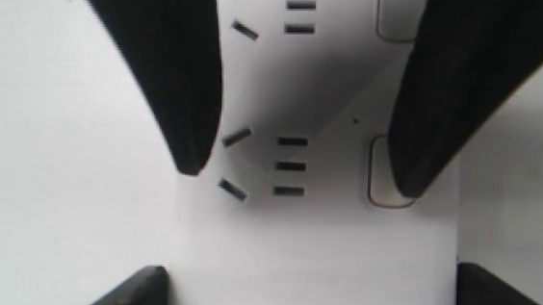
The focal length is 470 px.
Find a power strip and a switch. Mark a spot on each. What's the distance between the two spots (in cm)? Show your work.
Power strip: at (315, 273), depth ≈ 11.1 cm
Switch: at (383, 194), depth ≈ 11.2 cm
Offset across the image ≈ 2.5 cm
Depth offset = 11.2 - 11.1 = 0.1 cm
Total distance = √(offset across the image² + depth offset²) = √(2.5² + 0.1²) = 2.5 cm
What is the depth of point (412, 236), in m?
0.110
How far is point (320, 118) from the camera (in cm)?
11.7
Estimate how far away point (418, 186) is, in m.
0.092
